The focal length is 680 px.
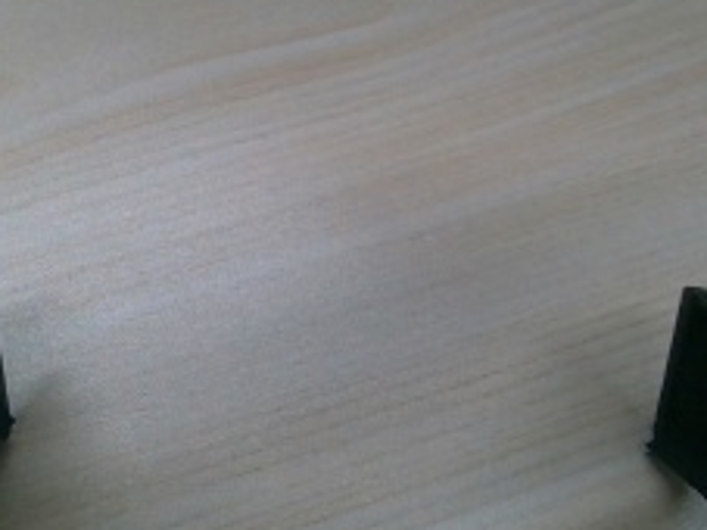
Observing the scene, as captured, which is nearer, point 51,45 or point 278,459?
point 278,459

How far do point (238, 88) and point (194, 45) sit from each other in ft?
0.046

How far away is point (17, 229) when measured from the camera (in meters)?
0.107

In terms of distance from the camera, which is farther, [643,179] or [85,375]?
[643,179]

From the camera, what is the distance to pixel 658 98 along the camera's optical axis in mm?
132

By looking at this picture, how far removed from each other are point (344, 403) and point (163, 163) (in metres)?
0.052

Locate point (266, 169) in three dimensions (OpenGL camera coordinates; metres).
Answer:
(-0.015, 0.016, -0.117)

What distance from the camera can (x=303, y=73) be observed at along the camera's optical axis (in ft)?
0.417

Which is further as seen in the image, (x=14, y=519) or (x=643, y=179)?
(x=643, y=179)

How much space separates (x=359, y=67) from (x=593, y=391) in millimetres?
70

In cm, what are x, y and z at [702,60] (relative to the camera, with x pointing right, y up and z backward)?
(6.5, 3.9, -13.7)

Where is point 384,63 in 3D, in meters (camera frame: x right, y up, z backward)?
(0.005, 0.038, -0.130)

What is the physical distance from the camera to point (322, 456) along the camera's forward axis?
0.097 meters

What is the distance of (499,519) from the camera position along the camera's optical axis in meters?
0.096

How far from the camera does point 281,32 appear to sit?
13.1cm

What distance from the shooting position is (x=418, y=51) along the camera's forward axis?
0.132m

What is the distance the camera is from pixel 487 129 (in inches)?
4.92

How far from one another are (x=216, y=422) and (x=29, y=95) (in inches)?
2.80

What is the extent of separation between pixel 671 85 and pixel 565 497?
0.263ft

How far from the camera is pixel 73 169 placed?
4.45 inches

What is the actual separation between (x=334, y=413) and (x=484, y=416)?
0.022 m
